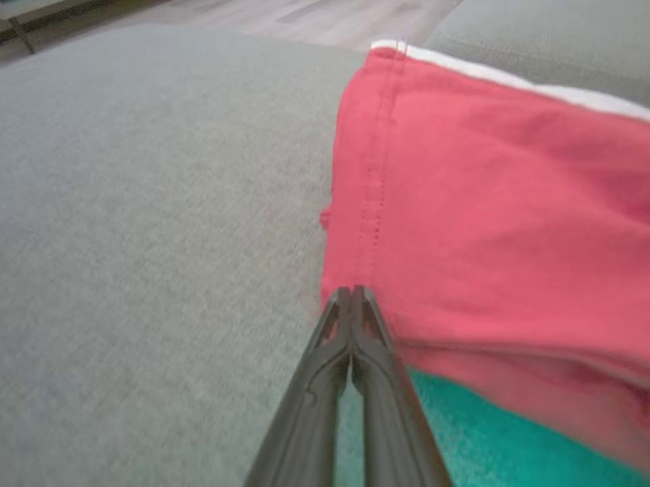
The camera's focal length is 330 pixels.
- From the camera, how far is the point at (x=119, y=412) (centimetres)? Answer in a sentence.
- Relative to the camera, the point at (x=119, y=412) sits at a depth of 11.0 centimetres.
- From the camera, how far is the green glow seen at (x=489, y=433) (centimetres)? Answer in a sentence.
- Relative to the camera, the green glow seen at (x=489, y=433) sits at a depth of 9.1 centimetres.
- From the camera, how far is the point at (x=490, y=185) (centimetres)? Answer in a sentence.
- Relative to the camera, the point at (x=490, y=185) sits at a depth of 10.4 centimetres.
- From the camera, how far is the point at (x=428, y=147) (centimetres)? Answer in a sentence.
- Relative to the camera, the point at (x=428, y=147) sits at a depth of 11.8 centimetres.
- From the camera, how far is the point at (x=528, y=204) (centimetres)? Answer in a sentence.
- Relative to the camera, the point at (x=528, y=204) sits at a depth of 9.6 centimetres.
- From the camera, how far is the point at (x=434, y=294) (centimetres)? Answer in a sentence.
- Relative to the camera, the point at (x=434, y=294) sits at a depth of 9.4 centimetres.
